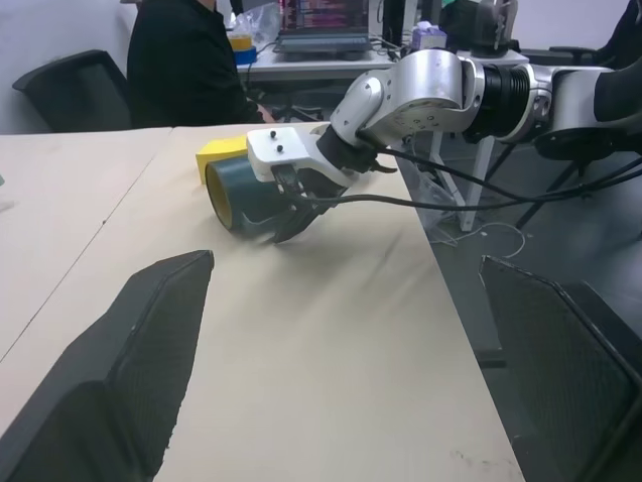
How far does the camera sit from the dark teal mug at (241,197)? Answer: 43.3 cm.
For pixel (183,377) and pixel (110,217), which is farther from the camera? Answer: Pixel (110,217).
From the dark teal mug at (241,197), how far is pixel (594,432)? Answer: 40.0 cm.
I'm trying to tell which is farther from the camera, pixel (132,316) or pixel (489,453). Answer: Pixel (489,453).
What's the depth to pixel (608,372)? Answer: 6.2 cm.
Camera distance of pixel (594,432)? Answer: 6.4 cm.
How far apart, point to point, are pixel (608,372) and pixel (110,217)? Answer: 58.9 cm.
